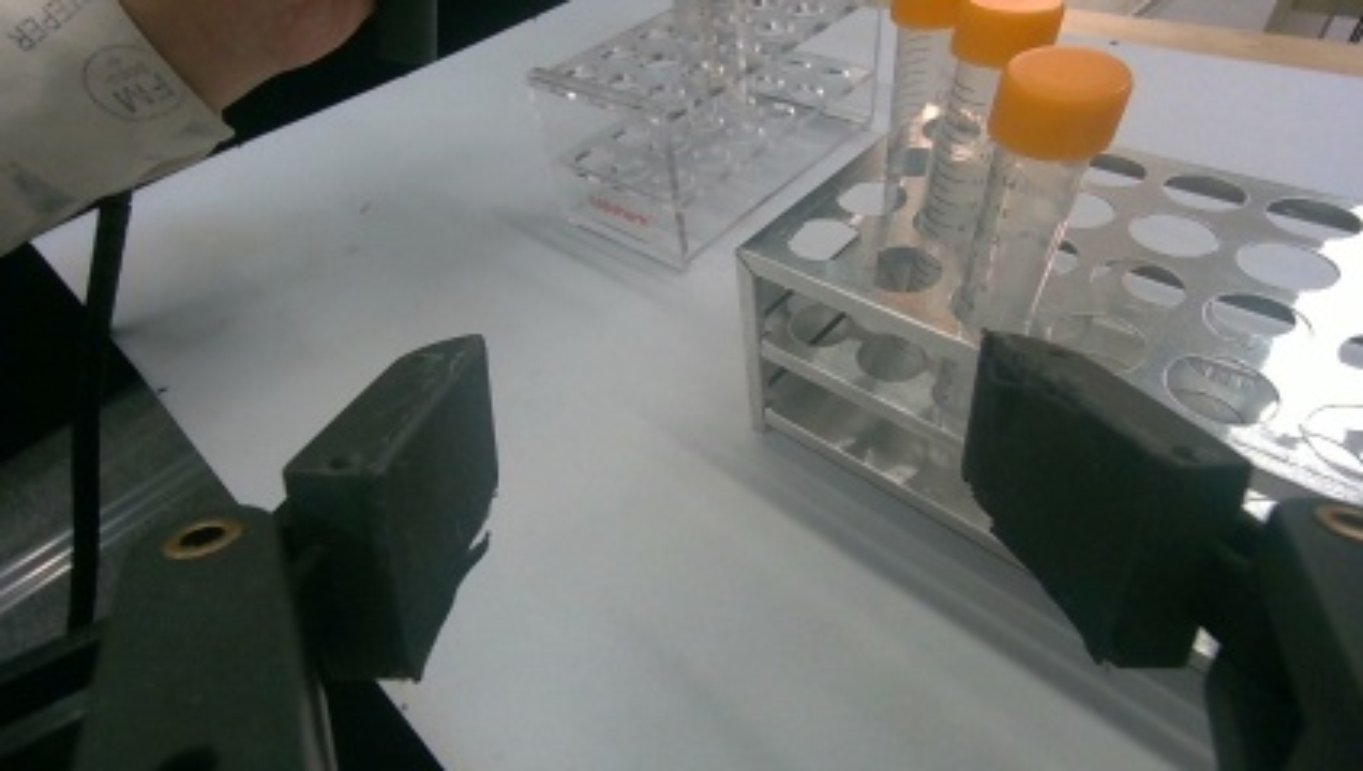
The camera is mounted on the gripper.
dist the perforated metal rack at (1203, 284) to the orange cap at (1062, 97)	7.2 centimeters.
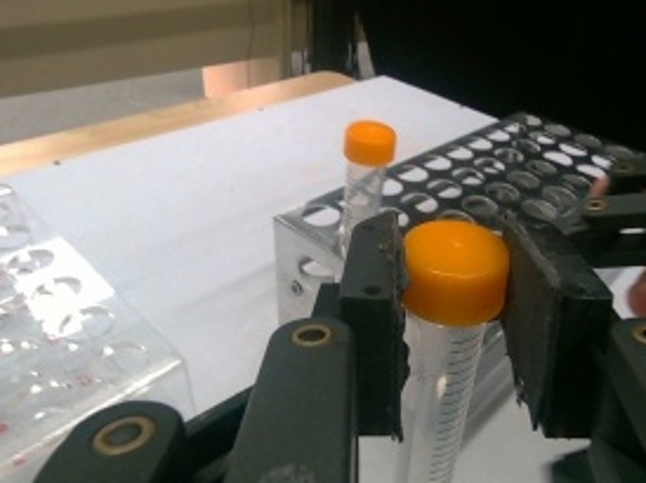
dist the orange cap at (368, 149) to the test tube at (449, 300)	12.4 centimeters.
